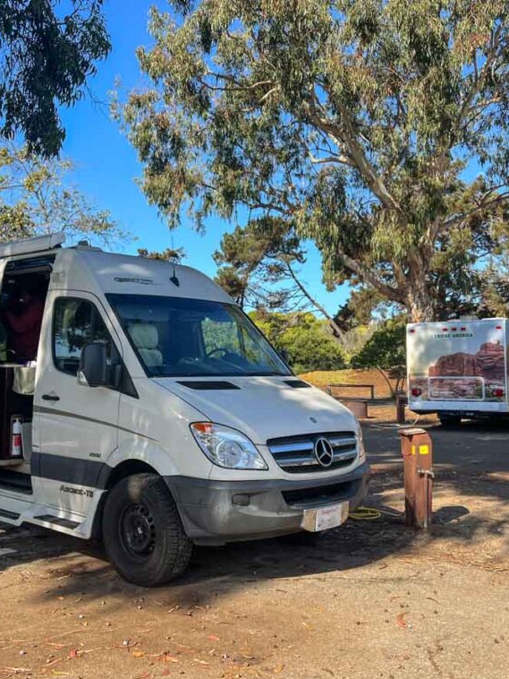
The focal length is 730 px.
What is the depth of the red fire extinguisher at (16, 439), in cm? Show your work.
Opposite edges: (16, 415), (15, 458)
Real size: about 39.9 cm
Size in the image = sqrt((16 - 15)^2 + (458 - 415)^2) = 43 px
Depth = focal length * real size / size in the image = 730 * 39.9 / 43 = 677.4 cm
